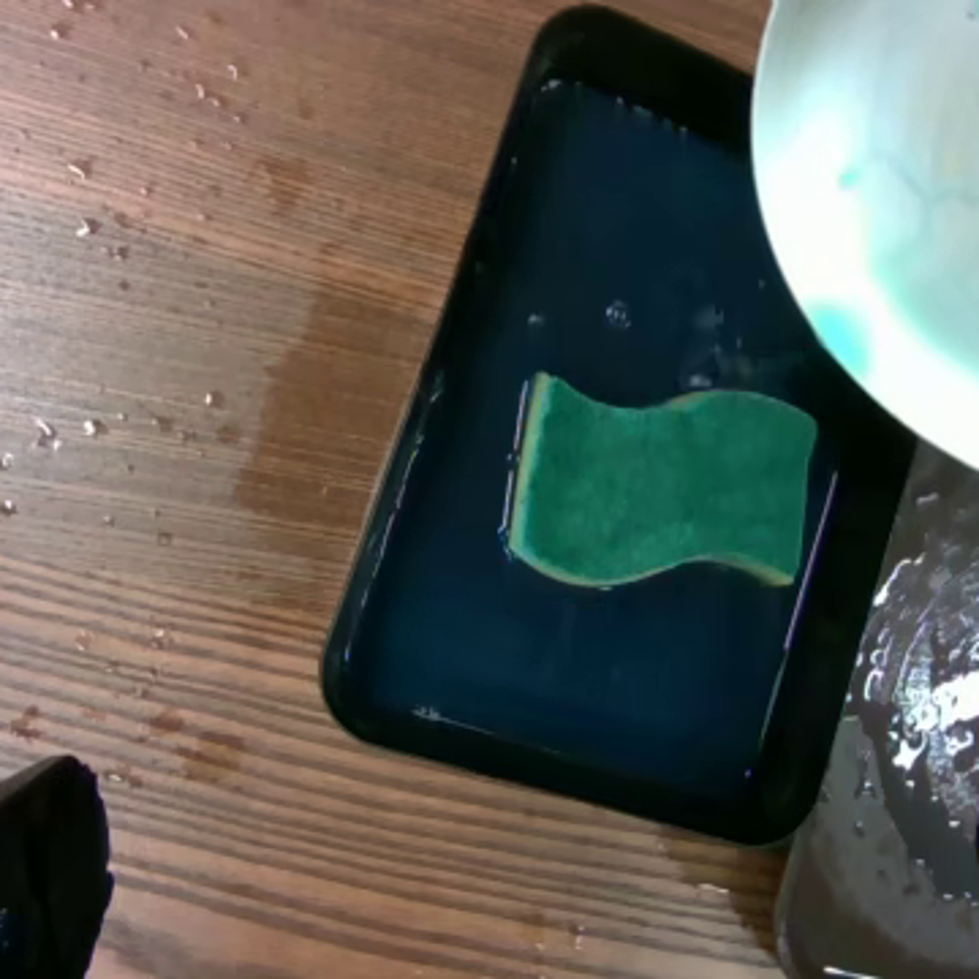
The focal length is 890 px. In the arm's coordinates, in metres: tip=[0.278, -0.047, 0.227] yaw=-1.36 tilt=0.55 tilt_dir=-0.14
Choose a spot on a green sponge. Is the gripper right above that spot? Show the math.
Green sponge: pixel (656, 488)
Where the gripper would land: (403, 615)
Gap right in the picture ≈ 0.091 m
Gap up in the picture ≈ 0.049 m
Picture right, in the arm's axes = (cos(yaw), sin(yaw)) = (cos(-1.36), sin(-1.36)) = (0.209, -0.978)
Picture up, in the arm's axes = (-sin(yaw), cos(yaw)) = (0.978, 0.209)
Move = gap right × picture right + gap up × picture up = 0.091 × (0.209, -0.978) + 0.049 × (0.978, 0.209) = (0.067, -0.079) m
Target = tip + move = (0.278, -0.047) + (0.067, -0.079) = (0.345, -0.126) m
Length of the move = √(0.067² + (-0.079)²) = 0.104 m
Lined up (within 0.02 m)? 0.104 ≥ 0.02, so no
